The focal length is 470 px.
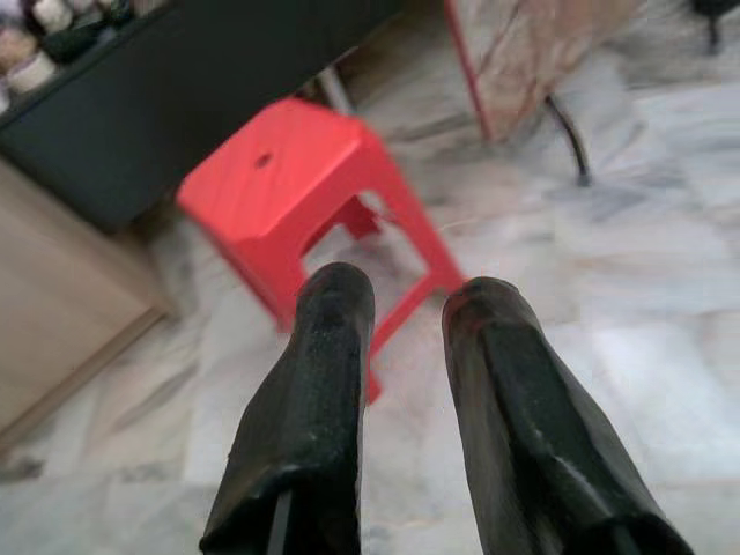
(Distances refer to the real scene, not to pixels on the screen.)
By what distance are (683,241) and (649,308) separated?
0.498 feet

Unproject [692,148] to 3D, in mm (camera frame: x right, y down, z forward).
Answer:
(650, -264, 966)

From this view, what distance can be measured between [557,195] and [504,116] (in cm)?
30.0

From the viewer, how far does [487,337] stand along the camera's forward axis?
0.242 feet

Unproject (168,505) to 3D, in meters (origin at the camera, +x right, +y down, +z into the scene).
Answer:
(-0.417, 0.462, 0.953)

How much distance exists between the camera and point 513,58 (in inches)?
29.89

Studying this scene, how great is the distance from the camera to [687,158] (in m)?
0.95

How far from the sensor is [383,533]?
0.78 meters

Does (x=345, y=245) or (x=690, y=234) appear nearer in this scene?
(x=690, y=234)

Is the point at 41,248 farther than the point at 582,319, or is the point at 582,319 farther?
the point at 41,248

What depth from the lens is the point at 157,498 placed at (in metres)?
0.97

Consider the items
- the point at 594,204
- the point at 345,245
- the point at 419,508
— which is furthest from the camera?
the point at 345,245

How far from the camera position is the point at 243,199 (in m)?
0.71

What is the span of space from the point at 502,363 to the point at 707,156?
111.5 centimetres

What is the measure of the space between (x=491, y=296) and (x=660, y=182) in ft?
3.41

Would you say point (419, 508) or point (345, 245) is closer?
point (419, 508)

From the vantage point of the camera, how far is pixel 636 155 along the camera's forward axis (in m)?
1.01

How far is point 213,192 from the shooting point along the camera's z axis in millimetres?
762

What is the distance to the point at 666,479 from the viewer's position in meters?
0.70

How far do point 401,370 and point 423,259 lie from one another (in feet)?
0.79

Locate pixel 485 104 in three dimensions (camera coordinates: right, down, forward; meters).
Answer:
(0.180, -0.281, 0.770)

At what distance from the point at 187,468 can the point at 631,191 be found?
1082 millimetres

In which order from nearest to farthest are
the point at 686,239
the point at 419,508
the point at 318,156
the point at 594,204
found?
the point at 318,156 < the point at 419,508 < the point at 686,239 < the point at 594,204
